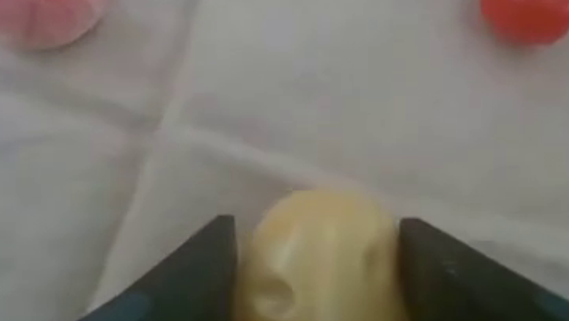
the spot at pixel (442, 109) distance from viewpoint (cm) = 14
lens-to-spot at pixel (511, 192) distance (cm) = 14
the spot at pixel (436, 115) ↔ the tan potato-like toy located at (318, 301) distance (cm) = 7
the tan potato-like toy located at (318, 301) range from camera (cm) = 9
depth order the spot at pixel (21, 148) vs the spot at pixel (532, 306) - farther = spot at pixel (21, 148)
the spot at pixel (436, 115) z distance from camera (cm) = 14
